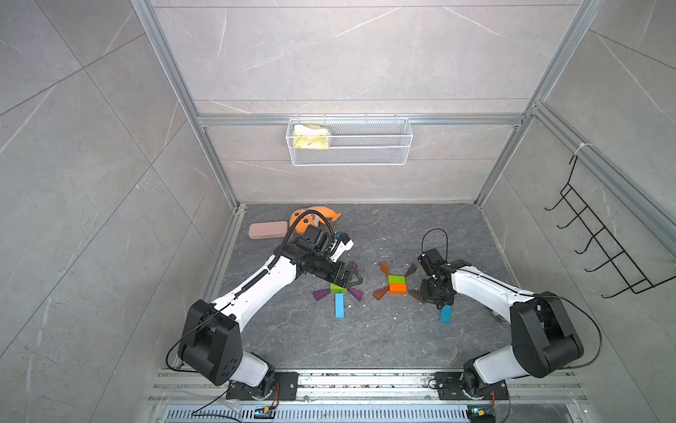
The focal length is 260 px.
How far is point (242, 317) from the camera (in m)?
0.452
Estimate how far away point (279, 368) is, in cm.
79.9
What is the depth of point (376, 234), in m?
1.115
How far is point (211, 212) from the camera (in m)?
1.055
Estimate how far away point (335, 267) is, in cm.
71.8
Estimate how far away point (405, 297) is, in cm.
93.2
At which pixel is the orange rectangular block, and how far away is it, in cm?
(394, 288), 91.7 cm
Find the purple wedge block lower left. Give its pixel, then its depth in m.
(318, 294), 0.919 m
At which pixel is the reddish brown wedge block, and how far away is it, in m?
(378, 294), 0.912 m
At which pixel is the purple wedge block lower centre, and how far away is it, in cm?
(358, 294), 92.0 cm
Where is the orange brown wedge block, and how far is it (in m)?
(383, 267), 0.988 m
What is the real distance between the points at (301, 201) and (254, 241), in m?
0.306
